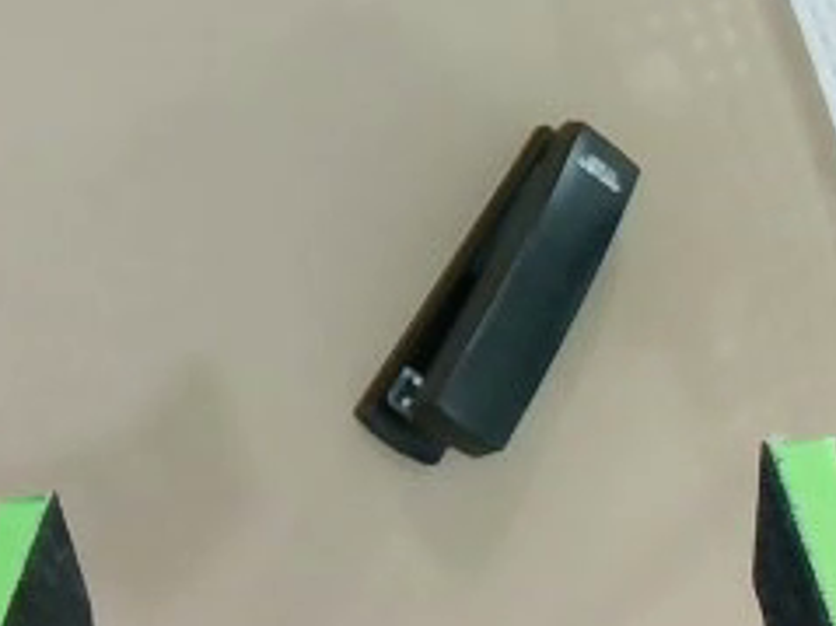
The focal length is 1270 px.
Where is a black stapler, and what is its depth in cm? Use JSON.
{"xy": [470, 361], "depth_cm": 36.9}
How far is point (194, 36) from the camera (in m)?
0.411
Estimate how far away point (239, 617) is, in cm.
38.8
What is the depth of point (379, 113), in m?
0.423
